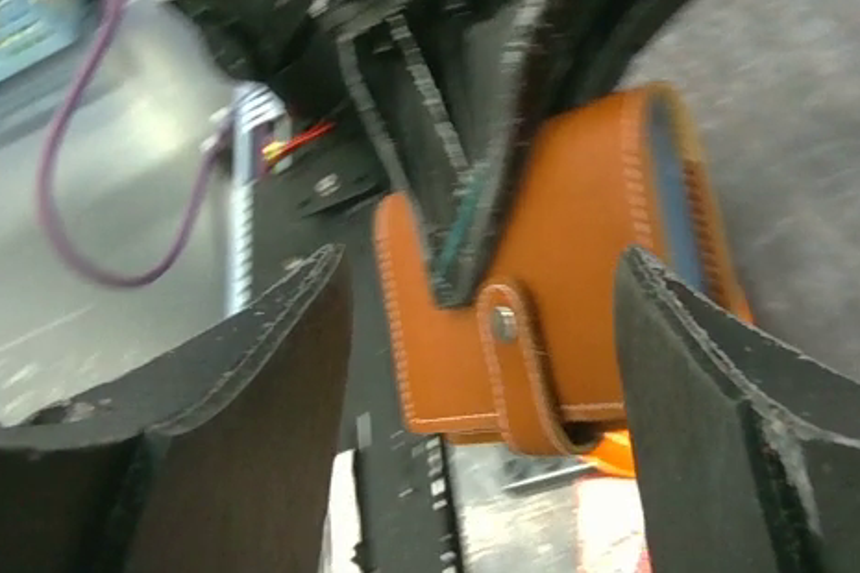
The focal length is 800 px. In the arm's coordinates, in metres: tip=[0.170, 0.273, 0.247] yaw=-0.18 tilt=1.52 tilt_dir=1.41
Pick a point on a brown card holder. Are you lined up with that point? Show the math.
Brown card holder: at (507, 368)
Where the gripper would land if lowered straight down: (564, 355)
Gap right in the image ≈ -0.018 m
Gap up in the image ≈ 0.003 m
Image right, in the arm's axes = (cos(yaw), sin(yaw)) = (cos(-0.18), sin(-0.18)) = (0.984, -0.179)
Image up, in the arm's axes = (-sin(yaw), cos(yaw)) = (0.179, 0.984)
Move = gap right × image right + gap up × image up = -0.018 × (0.984, -0.179) + 0.003 × (0.179, 0.984) = (-0.017, 0.006) m
New position = tip + move = (0.170, 0.273) + (-0.017, 0.006) = (0.153, 0.279) m
Length of the move = √((-0.017)² + 0.006²) = 0.018 m
Lined up (within 0.02 m)? 0.018 < 0.02, so yes
